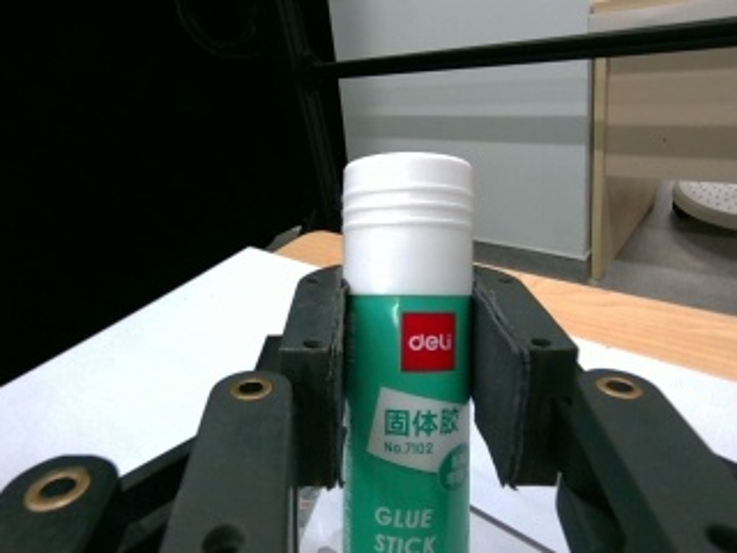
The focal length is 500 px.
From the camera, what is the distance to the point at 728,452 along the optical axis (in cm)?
25.2

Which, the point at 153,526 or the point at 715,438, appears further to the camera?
the point at 715,438

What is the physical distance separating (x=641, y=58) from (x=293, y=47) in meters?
0.847

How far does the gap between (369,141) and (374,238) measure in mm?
1654

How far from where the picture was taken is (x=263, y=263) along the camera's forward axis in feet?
1.763

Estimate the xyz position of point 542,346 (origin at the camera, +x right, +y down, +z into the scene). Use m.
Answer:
(0.026, 0.011, 0.076)

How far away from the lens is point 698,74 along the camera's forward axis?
110.0cm

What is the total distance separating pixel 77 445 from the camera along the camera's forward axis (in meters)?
0.346

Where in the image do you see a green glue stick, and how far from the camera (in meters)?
[406, 381], 0.089 meters

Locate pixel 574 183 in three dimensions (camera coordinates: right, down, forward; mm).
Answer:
(554, -251, 1349)

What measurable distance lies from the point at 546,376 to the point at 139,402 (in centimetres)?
37.0

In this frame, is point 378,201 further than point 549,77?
No

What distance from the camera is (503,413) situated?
0.080 m

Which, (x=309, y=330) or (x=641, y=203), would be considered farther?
(x=641, y=203)

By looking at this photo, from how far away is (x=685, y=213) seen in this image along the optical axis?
161.0 centimetres

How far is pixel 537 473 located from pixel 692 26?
3.161ft

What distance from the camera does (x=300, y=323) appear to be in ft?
0.267

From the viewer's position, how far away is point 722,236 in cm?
154.3
